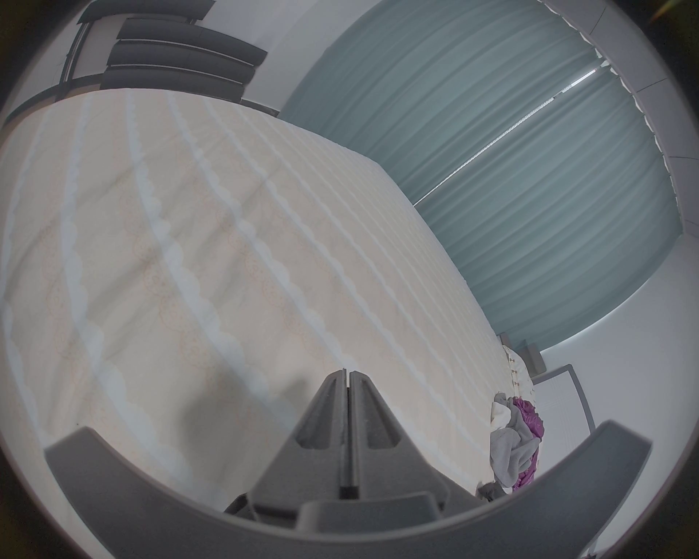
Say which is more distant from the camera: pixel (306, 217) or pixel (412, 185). Pixel (412, 185)
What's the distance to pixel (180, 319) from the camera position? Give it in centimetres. 10.0 centimetres
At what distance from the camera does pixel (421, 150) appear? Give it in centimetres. 120.0 centimetres
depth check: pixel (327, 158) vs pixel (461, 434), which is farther Pixel (327, 158)
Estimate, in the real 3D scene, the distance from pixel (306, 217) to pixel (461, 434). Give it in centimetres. 44.8 centimetres
